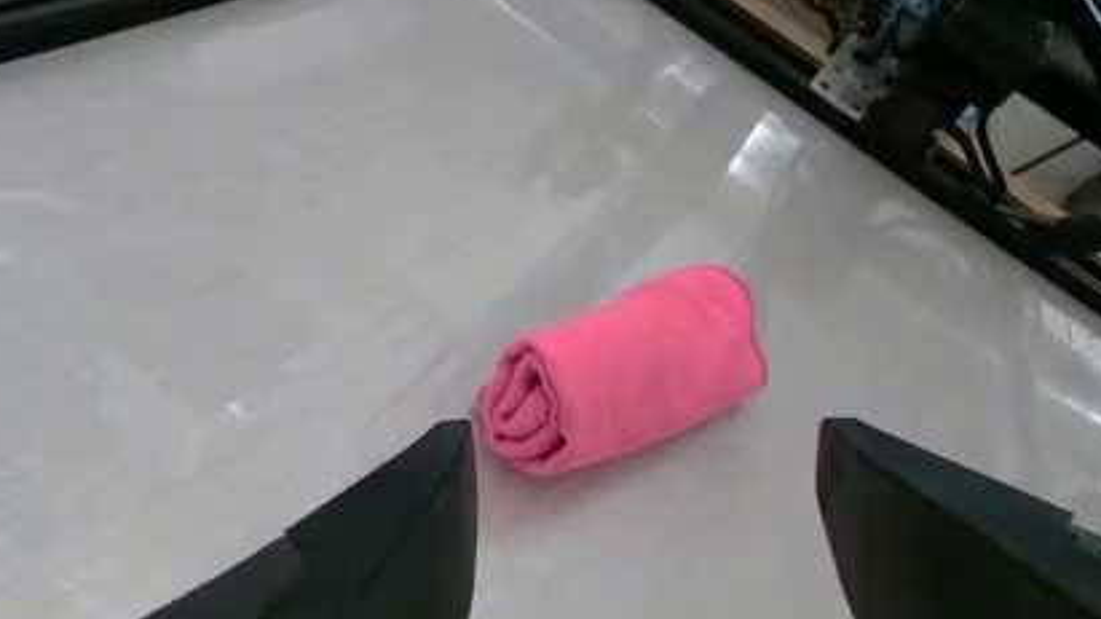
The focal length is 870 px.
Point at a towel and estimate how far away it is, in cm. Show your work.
Pixel: (620, 376)
Edge pixels: (594, 312), (651, 443)
Size in the image = √((651 − 594)² + (443 − 312)²) = 143 px
Physical size ≈ 5.8 cm
Depth = focal length × physical size / size in the image = 870 × 5.8 / 143 = 35.3 cm
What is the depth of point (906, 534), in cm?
8.3
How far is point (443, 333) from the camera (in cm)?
37.0
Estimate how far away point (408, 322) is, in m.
0.36
